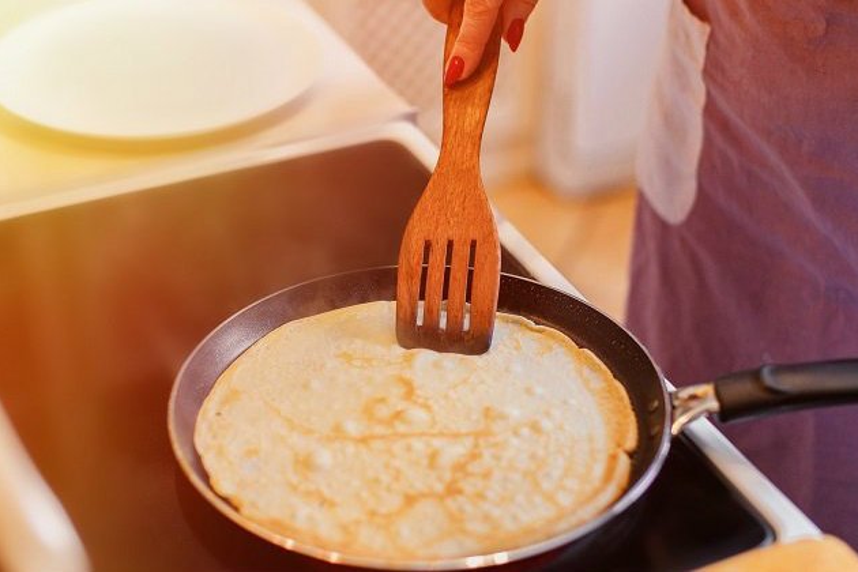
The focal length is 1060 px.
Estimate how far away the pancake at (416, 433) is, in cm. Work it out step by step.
Edges: (196, 413), (631, 455)
Real span ≈ 28.5 cm
Span in the image = sqrt((631 - 196)^2 + (455 - 413)^2) = 437 px
Distance from the camera = focal length * real span / span in the image = 1060 * 28.5 / 437 = 69.1 cm
